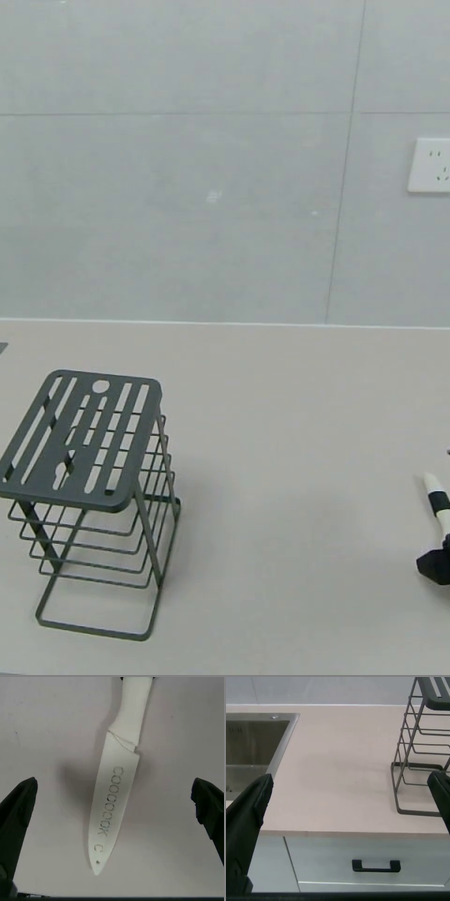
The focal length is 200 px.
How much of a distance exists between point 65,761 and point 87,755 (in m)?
0.018

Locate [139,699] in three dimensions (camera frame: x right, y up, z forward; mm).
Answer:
(19, 63, 144)

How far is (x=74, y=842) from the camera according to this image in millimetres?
176

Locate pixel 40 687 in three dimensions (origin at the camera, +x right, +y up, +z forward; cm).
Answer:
(-5.2, 7.4, 14.4)

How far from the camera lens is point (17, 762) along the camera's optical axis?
156 mm

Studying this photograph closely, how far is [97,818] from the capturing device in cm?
16.5

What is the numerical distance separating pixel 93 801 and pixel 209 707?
4.46 inches

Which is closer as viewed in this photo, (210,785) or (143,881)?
(210,785)

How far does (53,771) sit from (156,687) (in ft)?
0.327

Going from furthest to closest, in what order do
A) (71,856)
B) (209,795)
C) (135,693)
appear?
1. (71,856)
2. (135,693)
3. (209,795)

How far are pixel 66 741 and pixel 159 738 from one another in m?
0.072

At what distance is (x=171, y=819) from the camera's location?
0.574ft

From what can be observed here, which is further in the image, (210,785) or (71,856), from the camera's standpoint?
(71,856)

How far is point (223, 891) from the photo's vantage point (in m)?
0.197

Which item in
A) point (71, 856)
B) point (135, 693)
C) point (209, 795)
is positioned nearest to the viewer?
point (209, 795)

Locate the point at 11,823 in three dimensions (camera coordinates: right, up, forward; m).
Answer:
(-0.042, -0.014, 0.082)

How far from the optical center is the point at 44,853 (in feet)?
0.583

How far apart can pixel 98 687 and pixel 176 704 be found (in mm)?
59

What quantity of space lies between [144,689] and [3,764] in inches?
4.71

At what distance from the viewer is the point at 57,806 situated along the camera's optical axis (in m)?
0.167

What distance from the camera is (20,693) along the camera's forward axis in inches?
5.68

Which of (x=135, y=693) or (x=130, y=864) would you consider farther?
(x=130, y=864)

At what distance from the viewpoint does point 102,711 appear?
5.92 inches
